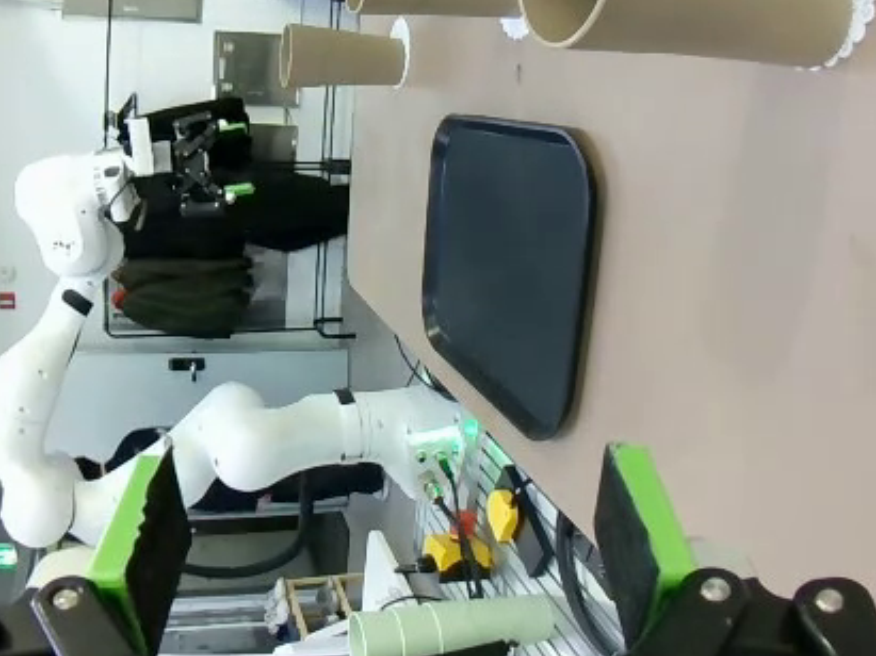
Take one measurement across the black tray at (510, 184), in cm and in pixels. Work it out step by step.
Real size ~ 26.5 cm
Opposite edges: (496, 407), (519, 124)
Apparent size = sqrt((519 - 496)**2 + (407 - 124)**2) = 284 px
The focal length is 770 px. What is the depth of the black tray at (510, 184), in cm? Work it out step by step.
Distance = focal length * real size / apparent size = 770 * 26.5 / 284 = 71.8 cm
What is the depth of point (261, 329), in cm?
482.4
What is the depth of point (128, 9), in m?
4.009
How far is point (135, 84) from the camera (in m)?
4.138
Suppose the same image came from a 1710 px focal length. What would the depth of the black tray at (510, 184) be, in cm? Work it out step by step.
Distance = focal length * real size / apparent size = 1710 * 26.5 / 284 = 159.6 cm
